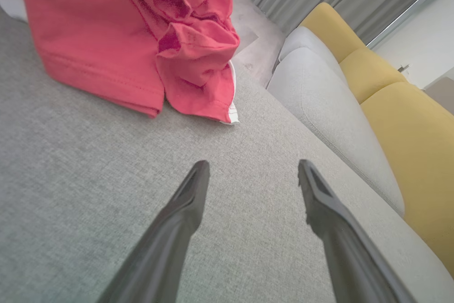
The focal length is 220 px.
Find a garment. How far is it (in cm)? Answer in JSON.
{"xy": [143, 34], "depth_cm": 17.1}
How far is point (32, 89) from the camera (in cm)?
13.2
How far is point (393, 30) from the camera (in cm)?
282.8
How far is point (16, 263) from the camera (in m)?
0.09
